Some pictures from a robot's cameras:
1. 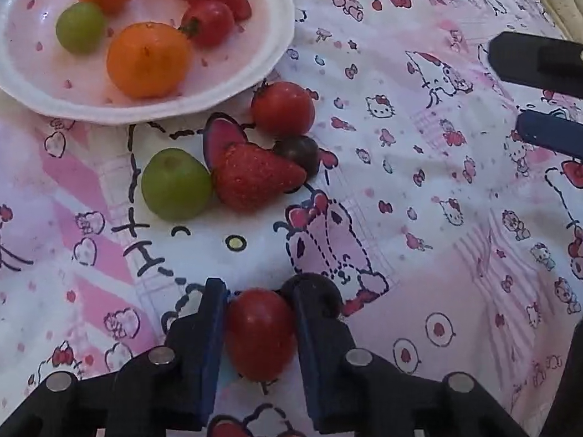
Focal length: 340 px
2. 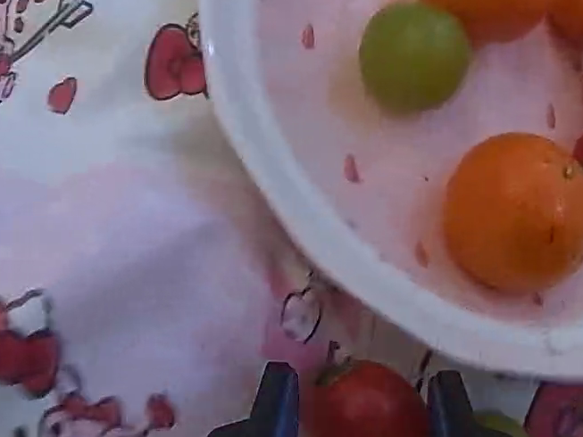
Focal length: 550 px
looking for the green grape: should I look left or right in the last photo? right
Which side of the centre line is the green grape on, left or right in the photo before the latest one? left
